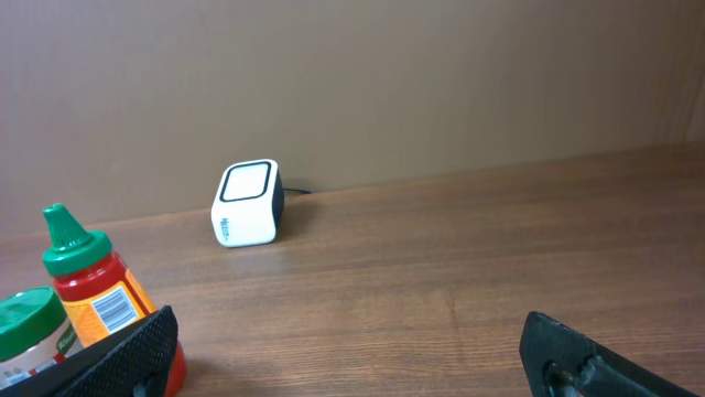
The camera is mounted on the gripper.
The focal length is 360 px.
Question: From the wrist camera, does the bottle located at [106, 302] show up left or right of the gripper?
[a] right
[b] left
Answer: b

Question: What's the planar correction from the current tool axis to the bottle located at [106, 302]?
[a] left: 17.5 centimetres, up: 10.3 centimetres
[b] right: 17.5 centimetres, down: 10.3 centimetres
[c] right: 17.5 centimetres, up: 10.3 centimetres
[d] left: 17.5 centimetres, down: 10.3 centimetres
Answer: d

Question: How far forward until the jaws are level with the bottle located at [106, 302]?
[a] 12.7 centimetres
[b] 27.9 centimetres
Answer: a

